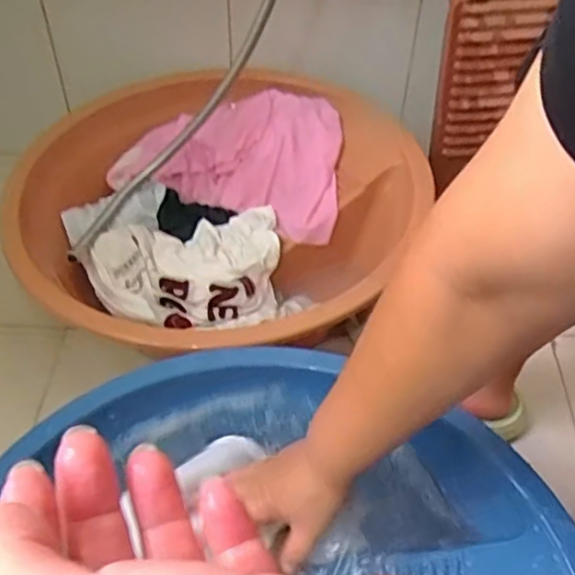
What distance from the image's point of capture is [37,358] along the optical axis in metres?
0.827

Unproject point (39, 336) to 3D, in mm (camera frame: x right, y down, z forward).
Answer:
(-322, 64, 846)

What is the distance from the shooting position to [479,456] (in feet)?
1.749

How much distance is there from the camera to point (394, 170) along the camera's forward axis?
0.832 meters

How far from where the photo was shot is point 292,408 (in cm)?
59.1

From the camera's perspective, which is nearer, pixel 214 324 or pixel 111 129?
pixel 214 324

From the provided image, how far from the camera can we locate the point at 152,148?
93.1cm

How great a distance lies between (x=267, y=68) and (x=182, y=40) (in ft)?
0.861

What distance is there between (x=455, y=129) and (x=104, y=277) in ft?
1.578

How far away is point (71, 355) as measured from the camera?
0.817 meters

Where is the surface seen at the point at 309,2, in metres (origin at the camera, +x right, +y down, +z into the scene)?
(0.026, -0.337, 0.833)

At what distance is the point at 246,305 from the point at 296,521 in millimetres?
309

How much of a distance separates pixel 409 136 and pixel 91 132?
46.0 cm

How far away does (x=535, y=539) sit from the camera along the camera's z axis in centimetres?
48.2

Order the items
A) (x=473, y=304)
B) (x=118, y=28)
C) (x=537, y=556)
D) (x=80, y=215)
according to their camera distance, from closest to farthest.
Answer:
(x=473, y=304) → (x=537, y=556) → (x=80, y=215) → (x=118, y=28)

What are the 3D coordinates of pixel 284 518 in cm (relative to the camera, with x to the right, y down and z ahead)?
(-0.2, 18.6, 51.6)

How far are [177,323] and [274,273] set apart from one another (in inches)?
5.68

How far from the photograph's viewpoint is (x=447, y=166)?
896mm

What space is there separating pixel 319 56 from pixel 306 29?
0.144ft

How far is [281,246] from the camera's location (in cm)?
82.4

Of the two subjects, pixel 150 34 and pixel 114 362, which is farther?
pixel 150 34

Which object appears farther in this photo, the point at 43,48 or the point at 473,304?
the point at 43,48

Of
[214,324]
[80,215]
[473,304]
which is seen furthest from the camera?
[80,215]
